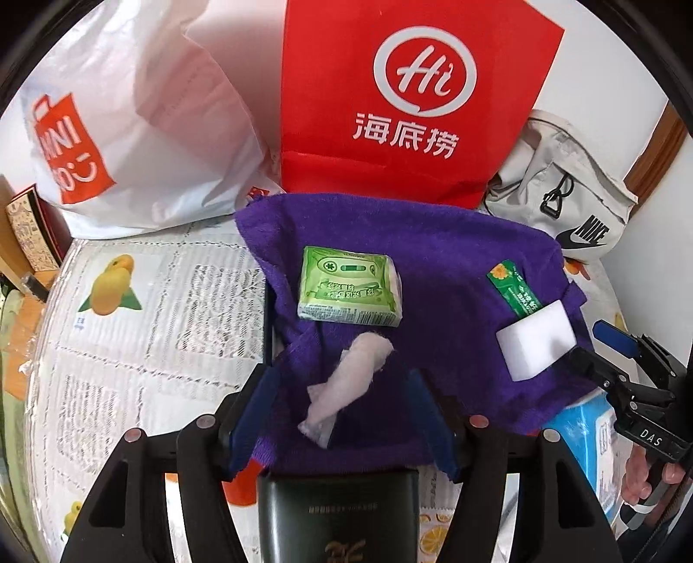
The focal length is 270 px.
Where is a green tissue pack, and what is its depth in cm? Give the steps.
Position in the image: (350, 288)
Endpoints: (300, 282), (400, 291)
Size in the image = √((400 − 300)² + (291 − 282)²) = 100 px
Actual size ≈ 7.3 cm
Depth = focal length × actual size ÷ size in the image = 270 × 7.3 ÷ 100 = 19.7 cm
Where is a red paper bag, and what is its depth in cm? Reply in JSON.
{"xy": [405, 98], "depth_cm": 16.6}
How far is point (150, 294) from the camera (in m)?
0.185
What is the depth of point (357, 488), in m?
0.098
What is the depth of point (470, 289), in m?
0.235
